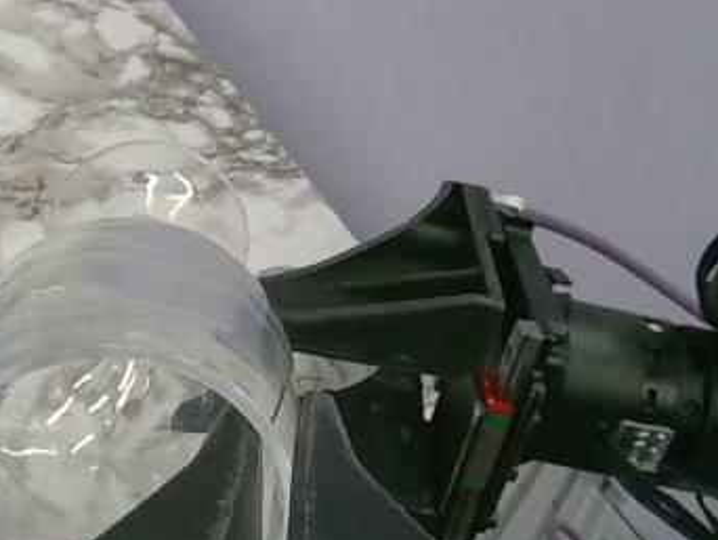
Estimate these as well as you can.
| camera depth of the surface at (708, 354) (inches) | 11 |
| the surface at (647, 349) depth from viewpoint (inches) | 10 |
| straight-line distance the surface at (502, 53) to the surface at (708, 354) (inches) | 15 |
